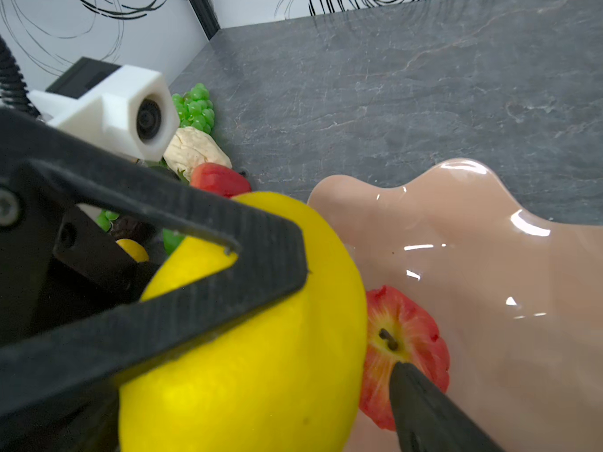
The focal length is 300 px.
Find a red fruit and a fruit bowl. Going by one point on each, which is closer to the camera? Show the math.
Red fruit: at (215, 178), depth ≈ 33.9 cm
Fruit bowl: at (560, 305), depth ≈ 17.5 cm
Depths: 17.5 < 33.9
Closer: fruit bowl
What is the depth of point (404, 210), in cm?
23.3
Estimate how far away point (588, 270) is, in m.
0.164
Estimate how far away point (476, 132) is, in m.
0.298
